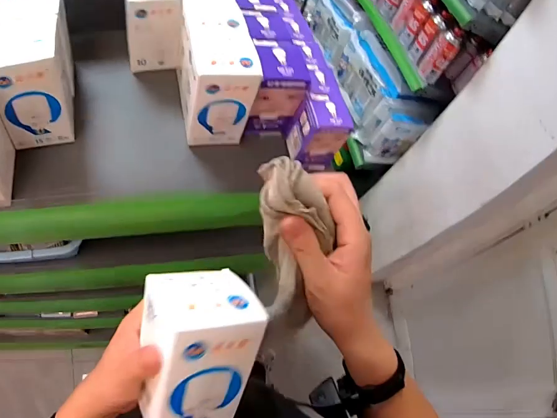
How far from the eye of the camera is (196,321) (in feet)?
0.785

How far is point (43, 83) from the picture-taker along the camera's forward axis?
29.2 centimetres

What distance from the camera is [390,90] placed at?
1.322 metres

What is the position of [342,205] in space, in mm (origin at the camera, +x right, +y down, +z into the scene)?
(54, -3, 321)

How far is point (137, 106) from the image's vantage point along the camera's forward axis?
1.471ft

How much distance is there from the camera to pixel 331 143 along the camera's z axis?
410 mm

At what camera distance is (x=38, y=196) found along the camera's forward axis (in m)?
0.358

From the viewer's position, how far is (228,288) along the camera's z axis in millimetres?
277

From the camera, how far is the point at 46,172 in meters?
0.368

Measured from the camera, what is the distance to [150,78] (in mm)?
457
